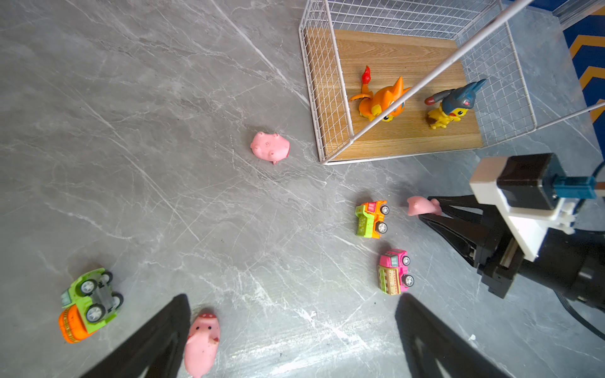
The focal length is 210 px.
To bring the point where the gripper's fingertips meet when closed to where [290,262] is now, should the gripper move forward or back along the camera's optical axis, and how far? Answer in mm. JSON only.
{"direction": "forward", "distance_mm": 165}

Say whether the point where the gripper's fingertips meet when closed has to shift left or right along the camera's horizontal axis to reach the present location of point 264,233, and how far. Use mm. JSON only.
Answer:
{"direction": "left", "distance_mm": 36}

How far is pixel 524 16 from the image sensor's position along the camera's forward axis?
483 millimetres

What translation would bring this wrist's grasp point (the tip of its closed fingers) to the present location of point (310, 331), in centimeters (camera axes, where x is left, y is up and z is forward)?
(-1.9, -11.1, 15.8)

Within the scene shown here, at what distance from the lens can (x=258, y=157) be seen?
25.9 cm

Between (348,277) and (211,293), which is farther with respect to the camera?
(348,277)

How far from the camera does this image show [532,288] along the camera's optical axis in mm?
350

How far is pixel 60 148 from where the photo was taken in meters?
0.22

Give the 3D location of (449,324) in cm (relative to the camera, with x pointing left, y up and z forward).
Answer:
(-21.9, -18.4, 30.0)

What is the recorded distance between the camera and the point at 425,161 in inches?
13.31

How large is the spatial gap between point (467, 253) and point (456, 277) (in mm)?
90

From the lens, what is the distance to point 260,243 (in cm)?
25.4

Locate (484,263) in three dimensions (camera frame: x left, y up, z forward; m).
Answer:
(-0.196, -0.076, 0.219)

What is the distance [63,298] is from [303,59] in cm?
36.1

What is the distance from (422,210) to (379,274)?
9.6cm

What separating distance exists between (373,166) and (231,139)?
202 millimetres

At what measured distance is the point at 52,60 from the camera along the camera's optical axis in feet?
0.76

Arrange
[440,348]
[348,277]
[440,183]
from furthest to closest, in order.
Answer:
[440,183], [348,277], [440,348]

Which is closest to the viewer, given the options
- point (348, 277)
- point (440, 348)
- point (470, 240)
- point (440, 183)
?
point (440, 348)

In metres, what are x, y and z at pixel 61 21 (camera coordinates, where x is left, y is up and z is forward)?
(0.264, 0.174, 0.239)

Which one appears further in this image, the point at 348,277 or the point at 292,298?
the point at 348,277

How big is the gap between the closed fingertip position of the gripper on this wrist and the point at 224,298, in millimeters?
173

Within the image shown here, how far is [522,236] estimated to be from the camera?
0.18 m

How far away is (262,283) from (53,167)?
0.24 meters

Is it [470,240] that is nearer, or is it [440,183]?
[470,240]

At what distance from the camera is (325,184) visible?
288 mm

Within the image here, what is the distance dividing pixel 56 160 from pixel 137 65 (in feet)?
0.42
